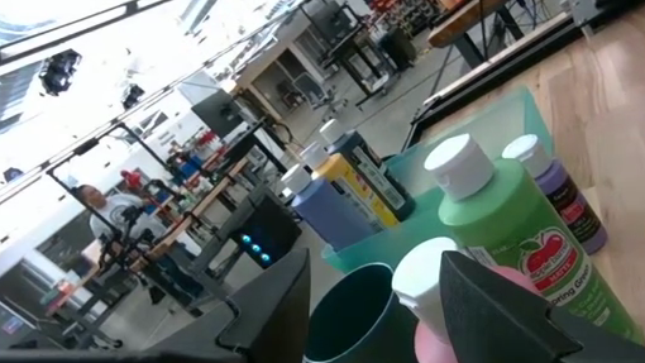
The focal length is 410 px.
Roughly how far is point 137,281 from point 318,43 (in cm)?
331.9

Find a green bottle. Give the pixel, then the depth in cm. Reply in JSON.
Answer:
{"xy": [520, 237], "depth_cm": 18.4}

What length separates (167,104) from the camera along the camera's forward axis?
13.829 feet

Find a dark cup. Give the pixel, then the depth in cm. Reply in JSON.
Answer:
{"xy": [356, 326], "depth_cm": 30.0}

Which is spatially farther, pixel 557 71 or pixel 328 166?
pixel 557 71

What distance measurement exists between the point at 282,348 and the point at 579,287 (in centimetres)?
18.8

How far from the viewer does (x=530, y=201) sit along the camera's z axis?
0.184 metres

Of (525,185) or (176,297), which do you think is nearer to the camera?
(525,185)

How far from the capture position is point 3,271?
350.1cm

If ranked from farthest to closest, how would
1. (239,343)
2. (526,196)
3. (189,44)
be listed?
1. (189,44)
2. (526,196)
3. (239,343)

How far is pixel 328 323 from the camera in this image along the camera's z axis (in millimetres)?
294

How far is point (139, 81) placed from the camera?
4288mm

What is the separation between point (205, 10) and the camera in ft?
15.330

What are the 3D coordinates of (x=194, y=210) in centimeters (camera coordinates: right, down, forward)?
(-93.0, 21.7, 303.5)

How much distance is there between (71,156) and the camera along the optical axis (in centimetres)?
352.6

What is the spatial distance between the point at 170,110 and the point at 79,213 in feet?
4.174

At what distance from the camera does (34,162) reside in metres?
3.784

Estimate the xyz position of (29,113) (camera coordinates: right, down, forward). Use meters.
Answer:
(-2.573, -0.595, 3.769)

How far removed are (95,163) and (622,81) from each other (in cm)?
390.4
